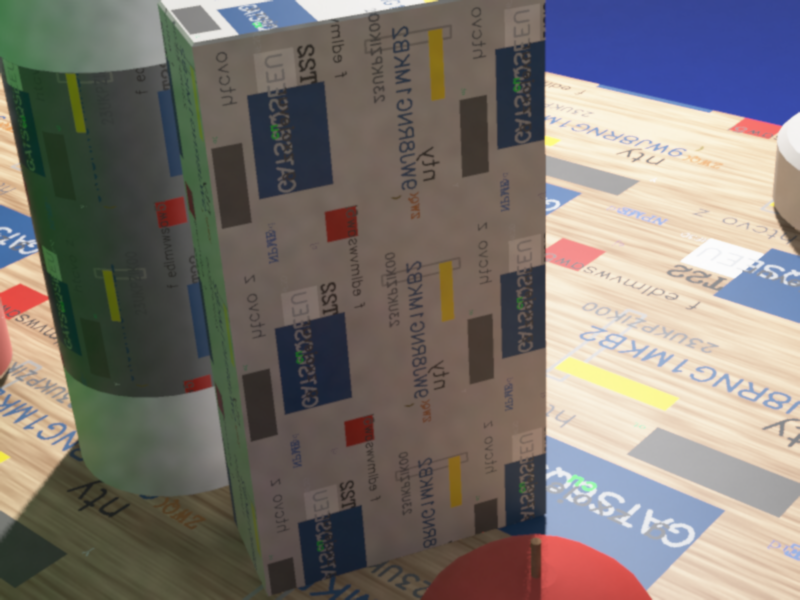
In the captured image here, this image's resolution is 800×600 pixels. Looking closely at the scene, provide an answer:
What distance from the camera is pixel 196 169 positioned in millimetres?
355

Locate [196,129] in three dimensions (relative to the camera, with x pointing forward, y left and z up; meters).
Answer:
(0.342, 0.051, 0.043)

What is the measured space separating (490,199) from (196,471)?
14.8 centimetres

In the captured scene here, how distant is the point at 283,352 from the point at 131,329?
0.074m

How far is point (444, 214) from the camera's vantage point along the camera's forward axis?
36.9 cm

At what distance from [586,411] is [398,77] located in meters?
0.182

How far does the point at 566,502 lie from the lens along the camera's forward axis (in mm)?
440

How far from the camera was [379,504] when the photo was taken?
0.407 m

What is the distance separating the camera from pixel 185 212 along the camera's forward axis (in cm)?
40.7

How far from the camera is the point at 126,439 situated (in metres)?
0.445

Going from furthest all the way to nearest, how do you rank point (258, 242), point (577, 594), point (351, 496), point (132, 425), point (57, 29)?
point (132, 425)
point (351, 496)
point (57, 29)
point (258, 242)
point (577, 594)

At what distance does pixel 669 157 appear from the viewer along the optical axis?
670 millimetres

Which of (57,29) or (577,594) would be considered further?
(57,29)

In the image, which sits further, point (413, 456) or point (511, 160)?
point (413, 456)

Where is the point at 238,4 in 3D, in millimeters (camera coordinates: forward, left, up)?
(347, 41, 76)

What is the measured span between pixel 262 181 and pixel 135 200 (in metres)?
0.070

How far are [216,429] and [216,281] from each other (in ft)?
0.309

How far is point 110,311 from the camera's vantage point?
1.378ft

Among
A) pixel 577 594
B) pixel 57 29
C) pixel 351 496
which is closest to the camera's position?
pixel 577 594

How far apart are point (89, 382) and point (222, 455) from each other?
5.0cm

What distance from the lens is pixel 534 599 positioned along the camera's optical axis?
1.023 feet

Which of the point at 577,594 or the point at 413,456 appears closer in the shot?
the point at 577,594

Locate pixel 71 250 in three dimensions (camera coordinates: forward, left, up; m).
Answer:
(0.414, 0.101, 0.015)
